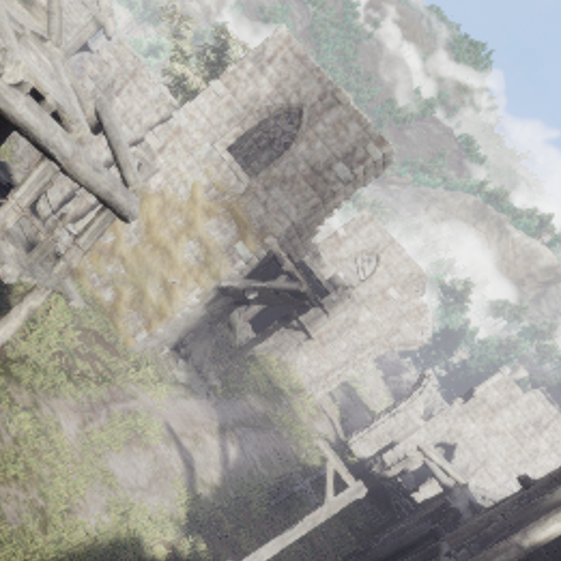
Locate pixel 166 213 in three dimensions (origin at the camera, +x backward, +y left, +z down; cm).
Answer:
(-2438, 422, -241)

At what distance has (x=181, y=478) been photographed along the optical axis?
20.1 meters

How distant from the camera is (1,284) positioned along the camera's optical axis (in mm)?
18529

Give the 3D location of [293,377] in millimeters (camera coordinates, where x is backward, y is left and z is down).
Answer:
(-45395, -436, 6191)

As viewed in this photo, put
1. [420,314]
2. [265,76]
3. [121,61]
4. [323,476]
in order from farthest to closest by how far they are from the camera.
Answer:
[420,314], [323,476], [121,61], [265,76]

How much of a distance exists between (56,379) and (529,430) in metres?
34.7

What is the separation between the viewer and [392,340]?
4661cm

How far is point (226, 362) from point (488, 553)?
16864mm

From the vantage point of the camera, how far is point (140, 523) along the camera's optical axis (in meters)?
15.8

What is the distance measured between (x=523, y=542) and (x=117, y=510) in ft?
27.4

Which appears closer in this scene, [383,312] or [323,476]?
[323,476]

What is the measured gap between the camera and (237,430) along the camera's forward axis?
2829cm

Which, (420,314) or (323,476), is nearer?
(323,476)

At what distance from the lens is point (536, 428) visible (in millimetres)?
44635

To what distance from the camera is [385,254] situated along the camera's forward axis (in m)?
47.6

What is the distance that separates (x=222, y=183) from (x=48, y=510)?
560 inches

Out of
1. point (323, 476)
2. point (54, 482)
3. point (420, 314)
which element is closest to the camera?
point (54, 482)

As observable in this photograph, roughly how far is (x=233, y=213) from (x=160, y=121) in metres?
5.43

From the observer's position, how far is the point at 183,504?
19095 mm

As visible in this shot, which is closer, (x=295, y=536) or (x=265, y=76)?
(x=295, y=536)

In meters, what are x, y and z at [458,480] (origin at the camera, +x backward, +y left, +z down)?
(-33.48, -7.62, 9.00)

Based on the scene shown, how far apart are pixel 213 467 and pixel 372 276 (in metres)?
26.4

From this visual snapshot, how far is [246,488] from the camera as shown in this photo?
24.1 m
